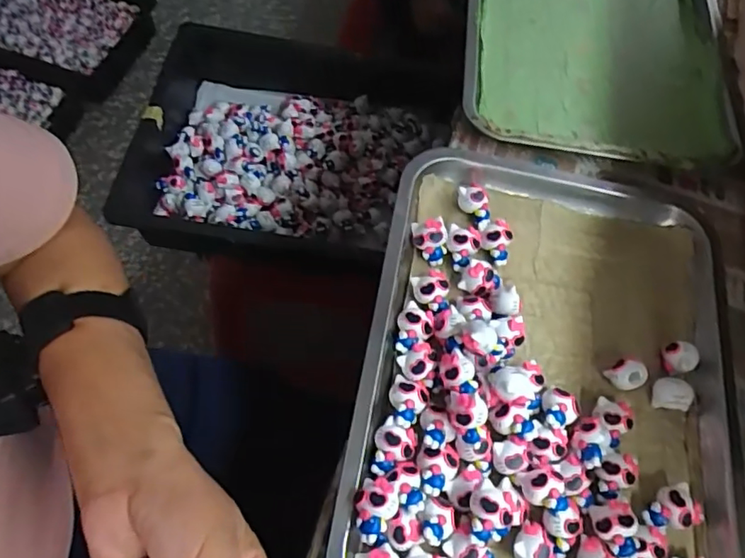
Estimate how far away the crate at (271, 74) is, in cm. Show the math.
Opposite edges: (147, 104), (455, 102)
Actual size ≈ 40.1 cm
Size in the image = sqrt((455 - 147)^2 + (104 - 102)^2) = 308 px
Focal length ≈ 550 px
Distance = focal length * actual size / size in the image = 550 * 40.1 / 308 = 71.6 cm
